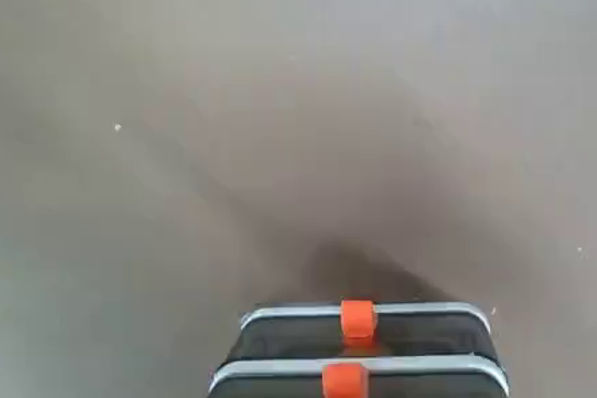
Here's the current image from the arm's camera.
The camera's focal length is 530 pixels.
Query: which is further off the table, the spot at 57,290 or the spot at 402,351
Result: The spot at 402,351
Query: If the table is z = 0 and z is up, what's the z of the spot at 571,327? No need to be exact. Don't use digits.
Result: Zero millimetres
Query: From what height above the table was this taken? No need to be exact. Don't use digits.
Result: Two hundred forty-two millimetres
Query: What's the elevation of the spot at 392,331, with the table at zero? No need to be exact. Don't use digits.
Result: Twenty-four millimetres
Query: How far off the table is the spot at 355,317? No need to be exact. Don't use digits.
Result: Thirty millimetres
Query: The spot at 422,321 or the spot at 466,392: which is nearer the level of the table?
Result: The spot at 422,321
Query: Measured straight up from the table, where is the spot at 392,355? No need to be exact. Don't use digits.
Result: Forty-six millimetres
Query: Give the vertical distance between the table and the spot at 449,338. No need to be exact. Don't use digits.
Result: Thirty millimetres
